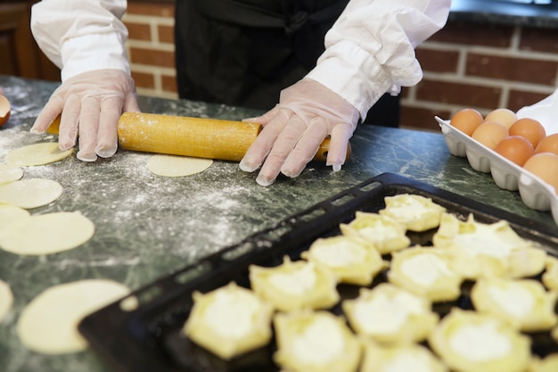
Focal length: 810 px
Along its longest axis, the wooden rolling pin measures 38.0 centimeters.
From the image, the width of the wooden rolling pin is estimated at 4.8 centimeters.
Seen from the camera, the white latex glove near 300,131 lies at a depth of 102.0 centimeters.
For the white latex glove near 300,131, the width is 11.2 centimeters.
